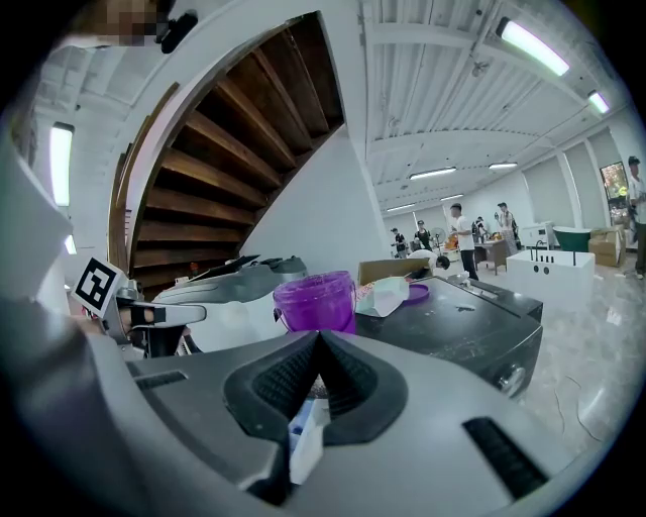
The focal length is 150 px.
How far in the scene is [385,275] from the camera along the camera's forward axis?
1064mm

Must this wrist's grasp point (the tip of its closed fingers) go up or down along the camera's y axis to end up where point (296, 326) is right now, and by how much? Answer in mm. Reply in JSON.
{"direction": "down", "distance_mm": 76}

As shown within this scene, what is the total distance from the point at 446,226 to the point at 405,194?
158.0cm

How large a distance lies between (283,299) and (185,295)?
470mm

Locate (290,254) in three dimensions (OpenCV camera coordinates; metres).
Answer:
(-0.385, -0.009, 1.702)

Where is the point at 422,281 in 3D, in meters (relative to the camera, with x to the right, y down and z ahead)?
(0.429, 0.111, 0.593)

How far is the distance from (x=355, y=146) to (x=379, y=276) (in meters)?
1.573

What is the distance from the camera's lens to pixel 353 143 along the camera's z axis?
156.9 cm

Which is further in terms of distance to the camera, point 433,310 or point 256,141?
point 256,141

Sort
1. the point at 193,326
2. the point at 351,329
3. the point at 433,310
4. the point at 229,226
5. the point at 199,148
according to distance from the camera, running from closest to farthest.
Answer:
1. the point at 351,329
2. the point at 433,310
3. the point at 193,326
4. the point at 199,148
5. the point at 229,226

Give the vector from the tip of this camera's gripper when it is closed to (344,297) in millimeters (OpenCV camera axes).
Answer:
(44, 22, 159)

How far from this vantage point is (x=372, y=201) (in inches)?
65.18

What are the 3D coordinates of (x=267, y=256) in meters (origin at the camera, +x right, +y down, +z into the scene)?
(-0.665, 0.014, 1.741)

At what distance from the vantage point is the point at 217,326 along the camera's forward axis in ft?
1.391

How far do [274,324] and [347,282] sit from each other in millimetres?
460

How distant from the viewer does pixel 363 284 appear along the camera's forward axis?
1.041 metres

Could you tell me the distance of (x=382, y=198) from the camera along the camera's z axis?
3.587 metres

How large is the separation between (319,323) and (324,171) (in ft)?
5.574

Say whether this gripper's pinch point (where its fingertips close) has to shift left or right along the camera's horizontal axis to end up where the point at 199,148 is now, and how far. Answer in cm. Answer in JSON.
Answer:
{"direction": "left", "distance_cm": 83.7}

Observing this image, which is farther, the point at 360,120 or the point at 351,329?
the point at 360,120

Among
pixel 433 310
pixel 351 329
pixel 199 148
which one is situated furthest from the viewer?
pixel 199 148

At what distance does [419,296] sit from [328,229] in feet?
4.191

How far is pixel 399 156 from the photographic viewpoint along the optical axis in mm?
2386

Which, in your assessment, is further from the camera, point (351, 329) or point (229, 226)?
point (229, 226)

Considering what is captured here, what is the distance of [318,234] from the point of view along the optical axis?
164.2 centimetres

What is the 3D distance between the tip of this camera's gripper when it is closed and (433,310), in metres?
0.395

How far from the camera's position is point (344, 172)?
155.8cm
